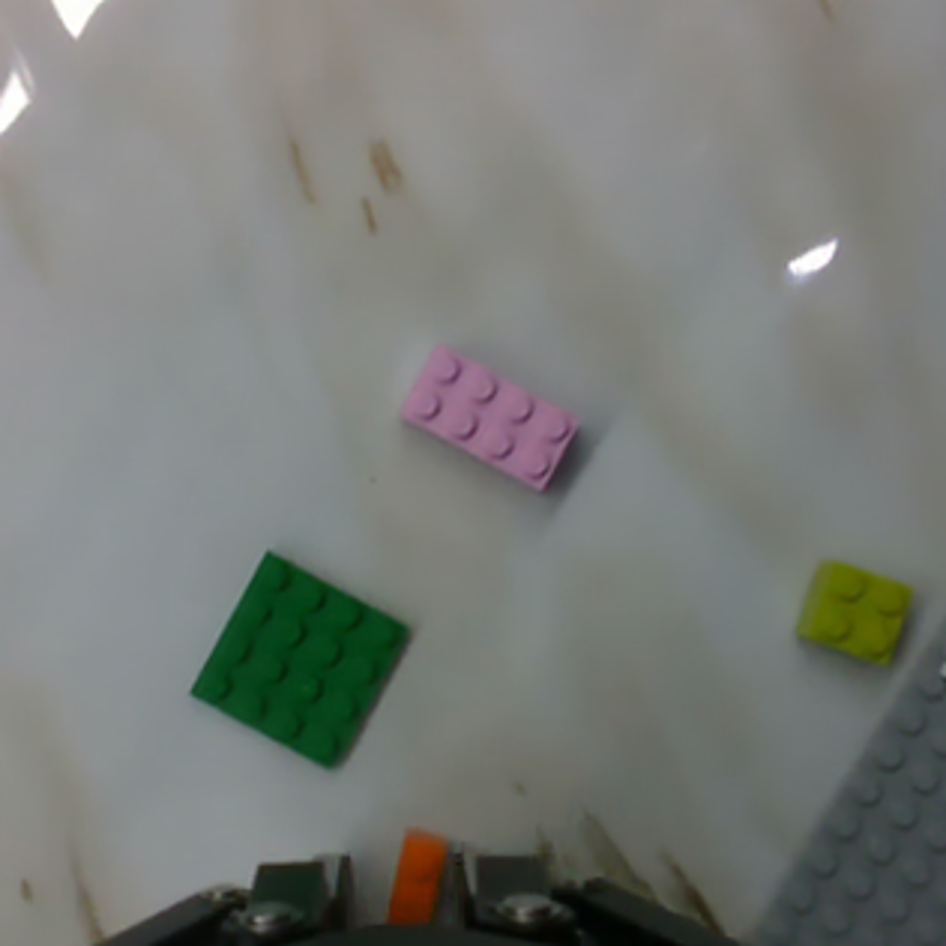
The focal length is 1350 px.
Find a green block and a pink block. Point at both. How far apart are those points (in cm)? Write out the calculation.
Green block: pixel (309, 648), depth ≈ 26.1 cm
Pink block: pixel (468, 408), depth ≈ 25.9 cm
Difference across the image ≈ 5.5 cm
Depth difference = 26.1 - 25.9 = 0.2 cm
Total distance = √(difference across the image² + depth difference²) = √(5.5² + 0.2²) = 5.5 cm
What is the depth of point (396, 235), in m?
0.271
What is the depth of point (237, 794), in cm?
26.3
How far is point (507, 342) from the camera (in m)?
0.269
